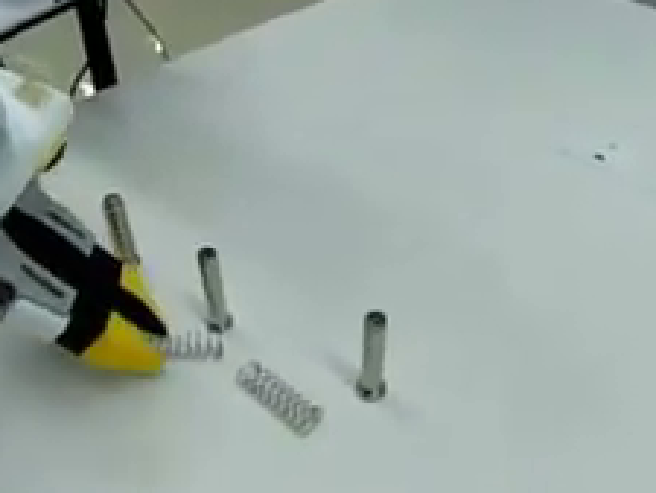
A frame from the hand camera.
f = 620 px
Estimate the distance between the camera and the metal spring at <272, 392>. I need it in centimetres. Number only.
33.9

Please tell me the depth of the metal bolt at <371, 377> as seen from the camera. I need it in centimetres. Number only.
32.1

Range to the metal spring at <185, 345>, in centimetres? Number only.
37.3

